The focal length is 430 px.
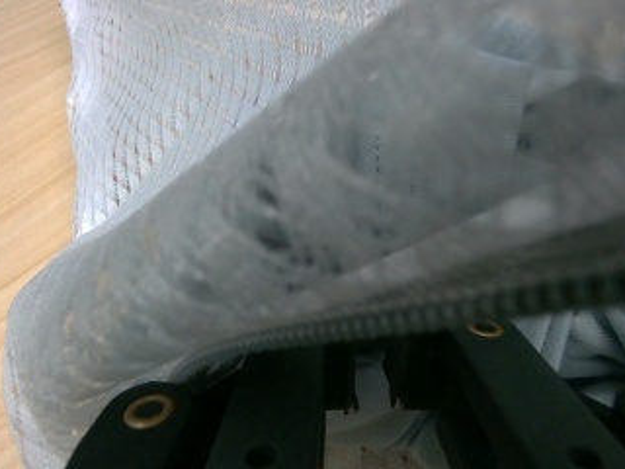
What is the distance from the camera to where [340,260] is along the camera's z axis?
0.234ft

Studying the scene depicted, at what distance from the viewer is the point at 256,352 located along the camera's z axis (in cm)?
6.8

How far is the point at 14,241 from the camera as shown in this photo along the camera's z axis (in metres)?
0.184

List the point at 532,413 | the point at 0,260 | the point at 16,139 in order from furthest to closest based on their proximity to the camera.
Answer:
the point at 16,139, the point at 0,260, the point at 532,413

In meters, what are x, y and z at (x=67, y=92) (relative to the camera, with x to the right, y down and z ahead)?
(-0.133, -0.077, 0.232)

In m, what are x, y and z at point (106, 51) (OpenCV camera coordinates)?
(-0.108, -0.096, 0.224)

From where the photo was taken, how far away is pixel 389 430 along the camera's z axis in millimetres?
99

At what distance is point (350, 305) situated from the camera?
7.2 centimetres

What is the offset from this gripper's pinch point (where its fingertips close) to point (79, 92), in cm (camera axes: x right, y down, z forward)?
(-13.4, -8.1, 10.9)

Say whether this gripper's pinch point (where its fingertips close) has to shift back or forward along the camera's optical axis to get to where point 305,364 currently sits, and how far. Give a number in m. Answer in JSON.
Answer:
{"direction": "back", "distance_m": 0.048}

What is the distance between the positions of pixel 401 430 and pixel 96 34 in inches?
9.67

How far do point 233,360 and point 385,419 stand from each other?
1.87 inches

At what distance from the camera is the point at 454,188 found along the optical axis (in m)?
0.069

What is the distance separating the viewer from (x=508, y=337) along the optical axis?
68 millimetres

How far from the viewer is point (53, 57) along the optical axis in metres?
0.252

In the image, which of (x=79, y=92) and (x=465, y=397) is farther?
(x=79, y=92)

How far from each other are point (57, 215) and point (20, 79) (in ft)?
0.368

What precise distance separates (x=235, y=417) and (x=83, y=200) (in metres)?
0.167

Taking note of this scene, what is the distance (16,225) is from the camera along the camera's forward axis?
0.620ft

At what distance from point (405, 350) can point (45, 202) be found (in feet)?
0.603

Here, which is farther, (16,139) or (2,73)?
(2,73)

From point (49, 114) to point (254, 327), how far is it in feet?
0.699

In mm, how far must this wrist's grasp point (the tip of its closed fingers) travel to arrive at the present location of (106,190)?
129

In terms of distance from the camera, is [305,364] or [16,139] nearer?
[305,364]

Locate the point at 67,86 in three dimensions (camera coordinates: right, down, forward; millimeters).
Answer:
(-135, -81, 236)

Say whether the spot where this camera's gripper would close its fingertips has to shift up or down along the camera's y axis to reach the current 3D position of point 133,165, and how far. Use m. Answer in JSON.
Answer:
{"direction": "up", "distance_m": 0.038}

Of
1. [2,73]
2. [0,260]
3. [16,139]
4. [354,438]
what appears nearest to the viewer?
[354,438]
